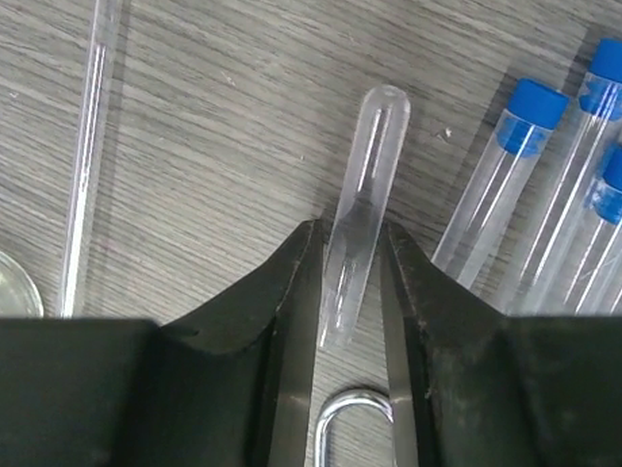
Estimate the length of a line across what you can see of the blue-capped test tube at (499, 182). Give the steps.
True size ≈ 1.3 cm
Edges: (475, 171), (520, 193)
Apparent size = √((520 − 475)² + (193 − 171)²) = 50 px
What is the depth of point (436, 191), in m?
0.145
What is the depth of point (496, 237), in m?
0.144
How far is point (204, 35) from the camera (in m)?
0.144
